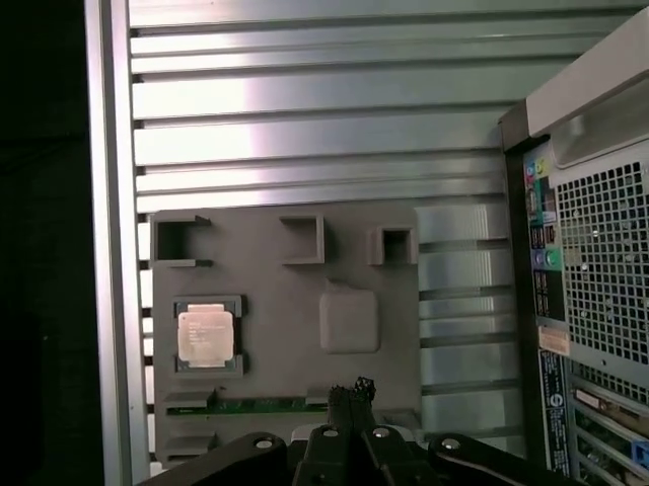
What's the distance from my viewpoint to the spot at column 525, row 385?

Approximately 32.3 centimetres.

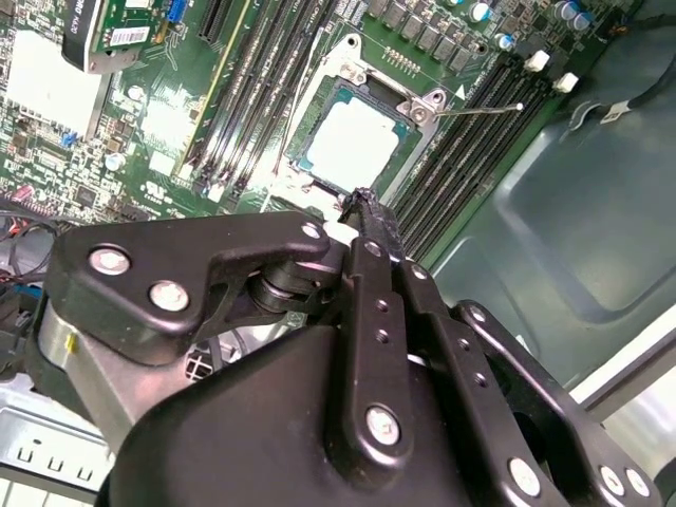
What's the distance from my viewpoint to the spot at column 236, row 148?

Approximately 25.0 centimetres.

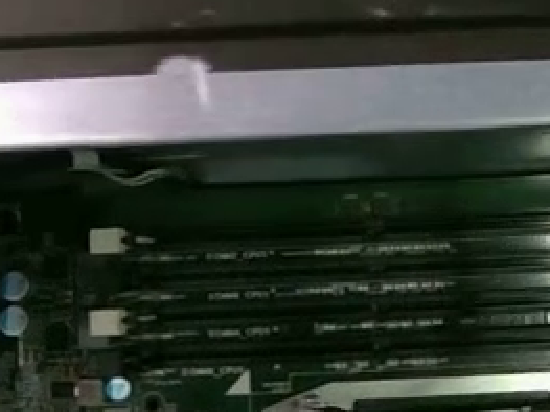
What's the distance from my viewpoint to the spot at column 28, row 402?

Approximately 22.6 centimetres.

